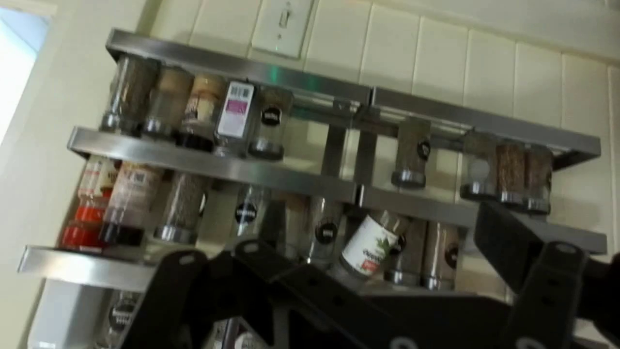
Question: Which of the white oregano label seen at (x=373, y=240) or the jar seen at (x=408, y=175) survives longer if the picture is cropped downward from its top? Answer in JSON.
Answer: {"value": "the white oregano label"}

Question: Hit the jar seen at (x=408, y=175) from its left side, as seen in the image: would it move toward the picture's middle? Answer in JSON.
Answer: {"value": "no"}

Question: For a narrow frame that holds only half the photo, right or left, which half should go in so the jar seen at (x=408, y=175) is excluded? Answer in JSON.
Answer: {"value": "left"}

